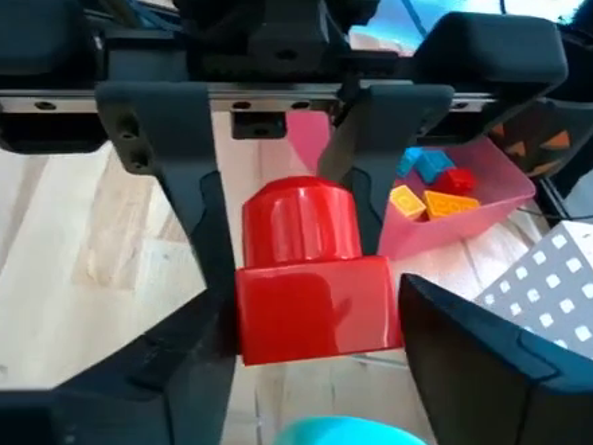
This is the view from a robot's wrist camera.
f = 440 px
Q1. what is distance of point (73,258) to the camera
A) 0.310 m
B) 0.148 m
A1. A) 0.310 m

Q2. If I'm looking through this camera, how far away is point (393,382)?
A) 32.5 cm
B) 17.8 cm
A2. A) 32.5 cm

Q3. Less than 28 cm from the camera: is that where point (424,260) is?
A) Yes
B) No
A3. B) No

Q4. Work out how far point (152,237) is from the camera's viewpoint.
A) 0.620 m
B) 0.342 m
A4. B) 0.342 m

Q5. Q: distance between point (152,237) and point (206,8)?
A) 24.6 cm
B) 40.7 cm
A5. A) 24.6 cm

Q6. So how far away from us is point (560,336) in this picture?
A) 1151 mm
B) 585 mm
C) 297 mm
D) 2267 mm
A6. C) 297 mm

